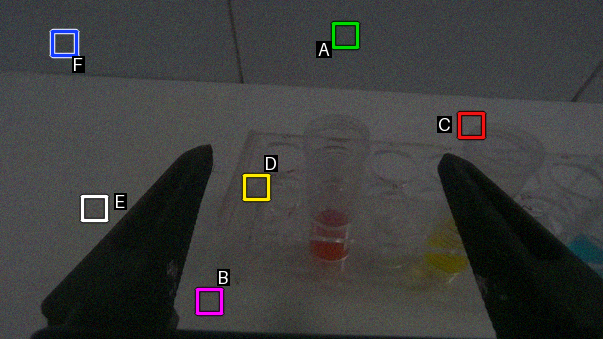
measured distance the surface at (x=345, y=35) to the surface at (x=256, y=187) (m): 0.19
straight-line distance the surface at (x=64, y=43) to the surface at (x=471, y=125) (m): 0.49
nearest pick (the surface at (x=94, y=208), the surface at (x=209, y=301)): surface at (x=209, y=301)
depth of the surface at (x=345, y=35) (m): 0.33
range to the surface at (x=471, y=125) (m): 0.33
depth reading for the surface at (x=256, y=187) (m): 0.27
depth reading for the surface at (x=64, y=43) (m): 0.38
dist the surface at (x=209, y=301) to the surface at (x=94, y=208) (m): 0.14
